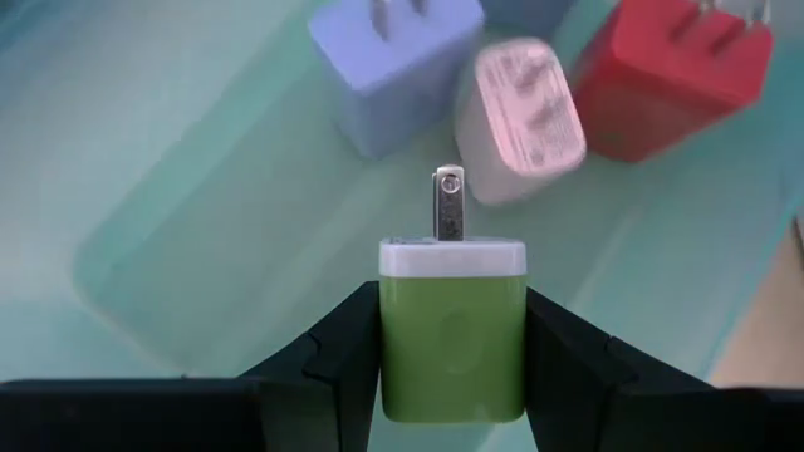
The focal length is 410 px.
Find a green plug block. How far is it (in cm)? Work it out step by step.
Location: (454, 345)
Opposite edges: (452, 167), (452, 422)
Span in pixels = 422 - 167 = 255 px
Actual span ≈ 5.5 cm
Distance = focal length * actual span / span in pixels = 410 * 5.5 / 255 = 8.8 cm
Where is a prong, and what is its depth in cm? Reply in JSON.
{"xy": [449, 200], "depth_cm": 9.3}
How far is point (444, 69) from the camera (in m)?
0.121
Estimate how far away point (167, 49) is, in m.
0.162
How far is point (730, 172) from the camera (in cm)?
17.2
